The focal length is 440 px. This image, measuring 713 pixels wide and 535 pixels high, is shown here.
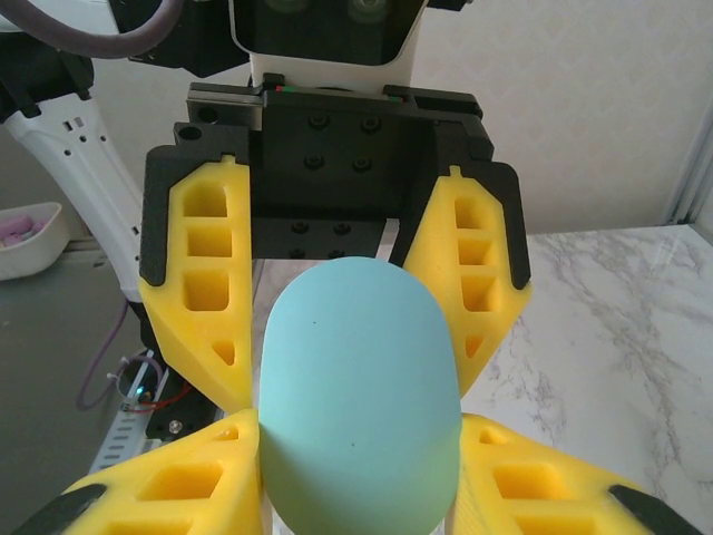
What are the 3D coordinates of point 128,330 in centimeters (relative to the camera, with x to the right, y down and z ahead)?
(-33.3, 8.7, 63.8)

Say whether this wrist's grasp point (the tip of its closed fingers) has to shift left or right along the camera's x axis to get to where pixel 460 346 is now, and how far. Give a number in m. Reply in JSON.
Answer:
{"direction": "right", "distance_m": 0.026}

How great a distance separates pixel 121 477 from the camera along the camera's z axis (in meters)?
0.066

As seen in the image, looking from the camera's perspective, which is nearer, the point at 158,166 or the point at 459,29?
the point at 158,166

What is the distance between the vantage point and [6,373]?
58.1 cm

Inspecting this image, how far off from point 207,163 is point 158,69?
0.623 metres

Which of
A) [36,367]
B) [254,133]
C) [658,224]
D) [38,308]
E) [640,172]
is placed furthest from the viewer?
[658,224]

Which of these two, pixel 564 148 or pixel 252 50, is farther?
pixel 564 148

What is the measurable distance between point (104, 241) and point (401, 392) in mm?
423

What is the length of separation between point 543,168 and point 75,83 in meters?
0.657

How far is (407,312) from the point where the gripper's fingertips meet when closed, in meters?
0.029

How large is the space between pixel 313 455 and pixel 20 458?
56.9 cm

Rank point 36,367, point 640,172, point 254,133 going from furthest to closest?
point 640,172 → point 36,367 → point 254,133

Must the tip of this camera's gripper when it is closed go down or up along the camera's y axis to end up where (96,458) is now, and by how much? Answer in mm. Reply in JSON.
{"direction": "down", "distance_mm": 170}

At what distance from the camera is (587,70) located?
630 mm

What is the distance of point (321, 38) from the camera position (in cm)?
10.5

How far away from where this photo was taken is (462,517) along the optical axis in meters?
0.067

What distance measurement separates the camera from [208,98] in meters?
0.131

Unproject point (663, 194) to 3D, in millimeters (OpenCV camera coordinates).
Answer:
(537, -134, 763)

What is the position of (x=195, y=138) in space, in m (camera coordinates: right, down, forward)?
(-0.045, -0.037, 0.124)

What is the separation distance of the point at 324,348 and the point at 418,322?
2.1cm

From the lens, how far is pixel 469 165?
131mm

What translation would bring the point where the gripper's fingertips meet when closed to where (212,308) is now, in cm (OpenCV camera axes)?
(-3.7, -2.6, 2.0)

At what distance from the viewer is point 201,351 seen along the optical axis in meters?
0.101

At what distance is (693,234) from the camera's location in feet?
2.293

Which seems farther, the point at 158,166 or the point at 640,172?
the point at 640,172
